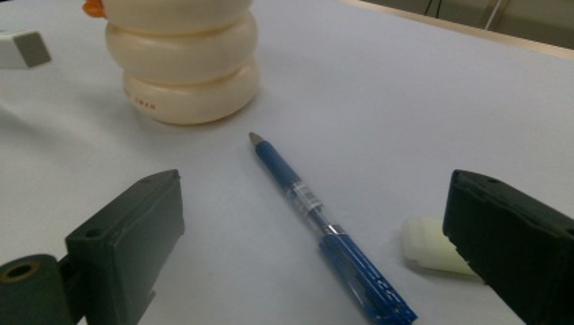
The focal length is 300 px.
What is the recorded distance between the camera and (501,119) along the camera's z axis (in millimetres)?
227

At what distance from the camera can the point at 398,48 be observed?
317 millimetres

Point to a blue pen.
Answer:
(325, 224)

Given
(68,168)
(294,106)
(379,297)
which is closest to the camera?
(379,297)

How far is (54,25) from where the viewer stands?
0.347m

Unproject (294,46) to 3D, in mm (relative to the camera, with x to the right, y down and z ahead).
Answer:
(8, -123, 314)

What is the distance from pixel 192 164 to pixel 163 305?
85 mm

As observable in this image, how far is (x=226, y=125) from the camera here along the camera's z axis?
21.4 centimetres

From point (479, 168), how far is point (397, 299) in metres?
0.118

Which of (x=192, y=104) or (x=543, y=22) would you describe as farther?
(x=543, y=22)

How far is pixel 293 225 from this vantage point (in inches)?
6.09

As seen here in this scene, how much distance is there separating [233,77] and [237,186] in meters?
0.078

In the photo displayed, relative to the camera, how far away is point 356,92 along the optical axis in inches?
9.85

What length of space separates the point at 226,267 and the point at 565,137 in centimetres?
25.2

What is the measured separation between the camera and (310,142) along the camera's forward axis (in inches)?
7.97

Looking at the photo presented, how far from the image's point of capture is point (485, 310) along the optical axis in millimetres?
126

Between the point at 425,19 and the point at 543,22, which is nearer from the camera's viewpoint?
the point at 425,19

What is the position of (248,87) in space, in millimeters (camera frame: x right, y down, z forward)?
(-28, -55, 217)
